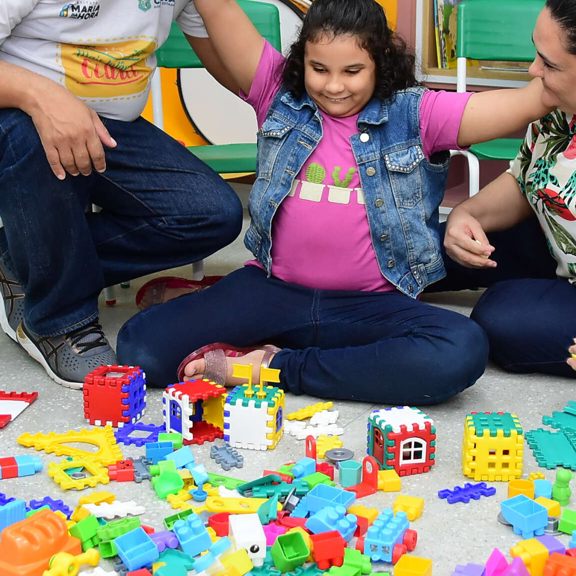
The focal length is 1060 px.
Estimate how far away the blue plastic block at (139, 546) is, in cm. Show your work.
Opposite edges: (128, 531), (145, 567)
Physical size ≈ 4.7 cm
Size in the image = √((145 - 128)² + (567 - 531)²) = 40 px
Distance = focal length × physical size / size in the image = 1060 × 4.7 / 40 = 124.5 cm
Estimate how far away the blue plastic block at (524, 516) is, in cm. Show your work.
Opposite edges: (499, 516), (548, 516)
Physical size ≈ 6.1 cm
Size in the image = 548 - 499 = 49 px
Distance = focal length × physical size / size in the image = 1060 × 6.1 / 49 = 132.0 cm
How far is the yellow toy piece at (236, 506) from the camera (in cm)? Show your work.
Opposite edges: (203, 504), (259, 506)
Physical size ≈ 7.2 cm
Size in the image = √((259 - 203)² + (506 - 504)²) = 56 px
Distance = focal length × physical size / size in the image = 1060 × 7.2 / 56 = 136.3 cm
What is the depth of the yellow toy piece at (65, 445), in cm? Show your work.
Opposite edges: (17, 442), (115, 437)
Physical size ≈ 14.7 cm
Size in the image = √((115 - 17)² + (442 - 437)²) = 98 px
Distance = focal length × physical size / size in the image = 1060 × 14.7 / 98 = 159.0 cm
